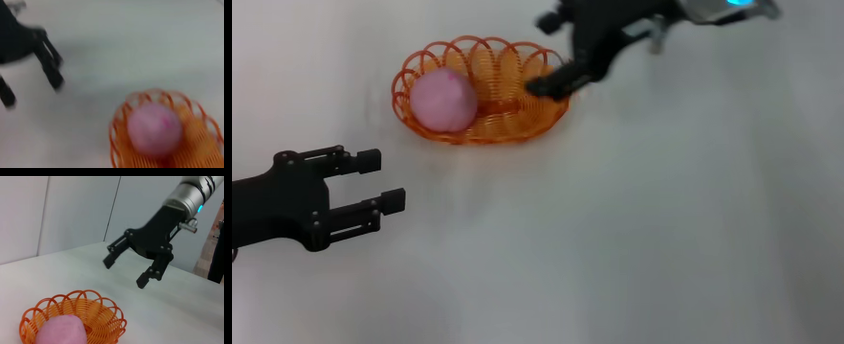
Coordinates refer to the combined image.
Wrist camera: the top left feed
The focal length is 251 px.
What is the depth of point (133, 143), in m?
0.291
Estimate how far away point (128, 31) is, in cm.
50.7
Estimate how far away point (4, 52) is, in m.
0.263
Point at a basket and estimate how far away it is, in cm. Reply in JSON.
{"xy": [204, 142], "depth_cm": 29.6}
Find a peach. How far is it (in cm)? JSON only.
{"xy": [154, 130], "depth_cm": 27.3}
